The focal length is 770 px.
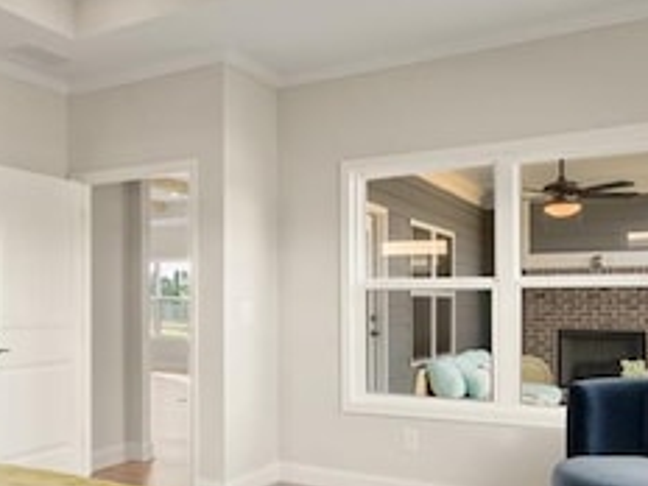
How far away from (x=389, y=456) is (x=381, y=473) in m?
0.12

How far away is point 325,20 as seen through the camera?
167 inches

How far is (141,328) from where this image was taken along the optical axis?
5.88 m

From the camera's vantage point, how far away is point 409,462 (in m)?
4.69

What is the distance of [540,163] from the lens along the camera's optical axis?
4671 mm

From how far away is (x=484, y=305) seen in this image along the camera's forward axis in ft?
15.8

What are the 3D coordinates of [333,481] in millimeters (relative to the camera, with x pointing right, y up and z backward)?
(33, -1520, -4865)

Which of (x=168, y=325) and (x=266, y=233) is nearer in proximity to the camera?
(x=266, y=233)

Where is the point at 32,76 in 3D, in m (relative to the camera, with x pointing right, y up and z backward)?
(-1.89, 1.07, -4.75)

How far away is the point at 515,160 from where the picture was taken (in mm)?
4647

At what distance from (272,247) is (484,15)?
183 cm

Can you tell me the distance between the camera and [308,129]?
5.13 metres

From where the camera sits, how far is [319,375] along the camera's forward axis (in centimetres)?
498

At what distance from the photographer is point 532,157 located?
4.60m

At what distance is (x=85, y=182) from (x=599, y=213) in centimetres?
309

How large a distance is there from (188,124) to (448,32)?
1.55 m

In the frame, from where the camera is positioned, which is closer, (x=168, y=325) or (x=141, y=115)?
(x=141, y=115)

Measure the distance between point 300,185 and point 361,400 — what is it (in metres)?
1.44

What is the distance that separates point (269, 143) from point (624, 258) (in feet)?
7.06

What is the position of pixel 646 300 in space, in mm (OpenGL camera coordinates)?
(1618, -322, -4433)

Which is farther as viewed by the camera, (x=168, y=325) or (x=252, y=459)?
(x=168, y=325)
